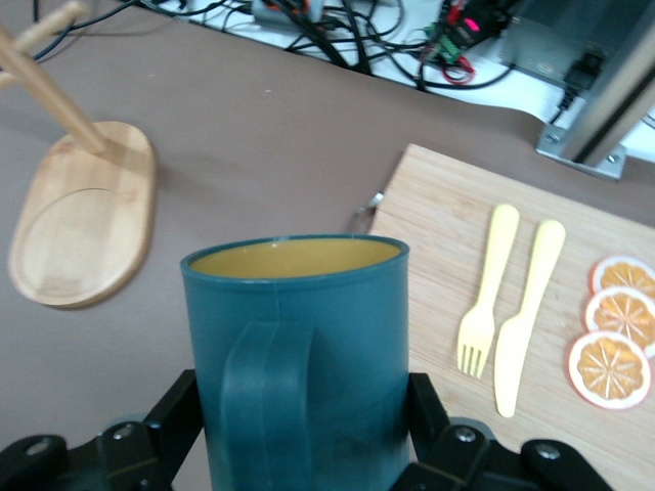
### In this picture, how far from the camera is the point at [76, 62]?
51.3 centimetres

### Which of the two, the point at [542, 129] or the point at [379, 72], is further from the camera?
the point at [379, 72]

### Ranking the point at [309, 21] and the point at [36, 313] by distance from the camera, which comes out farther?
the point at [309, 21]

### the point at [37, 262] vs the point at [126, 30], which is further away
the point at [126, 30]

